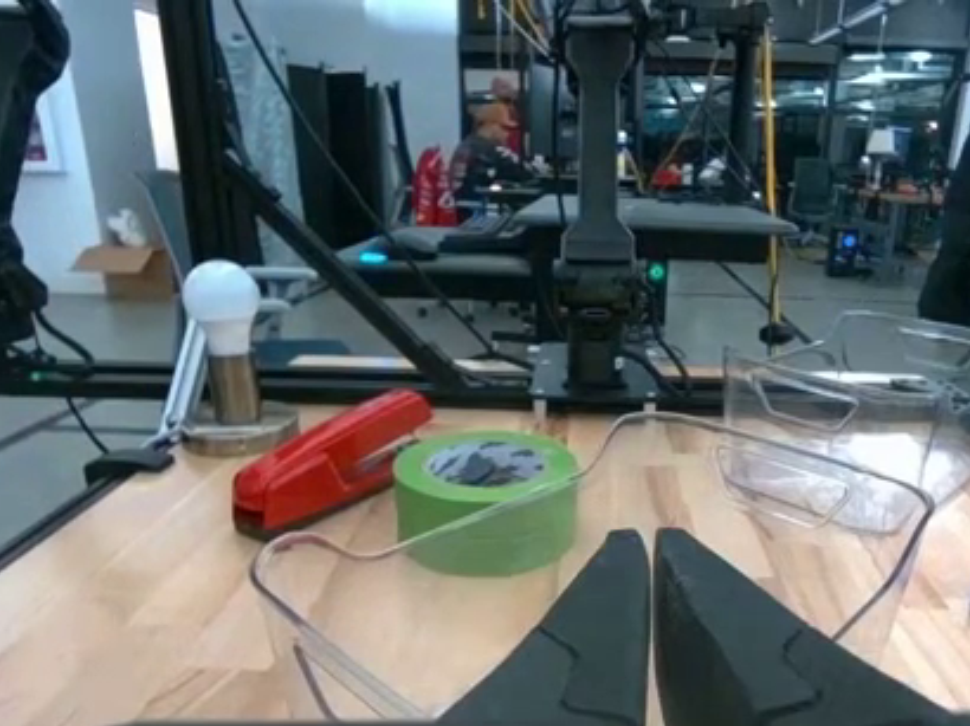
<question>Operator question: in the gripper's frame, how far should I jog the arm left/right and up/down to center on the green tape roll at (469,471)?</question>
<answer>83 mm to the left, 146 mm down.</answer>
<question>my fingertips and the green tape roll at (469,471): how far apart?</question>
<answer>403 mm.</answer>
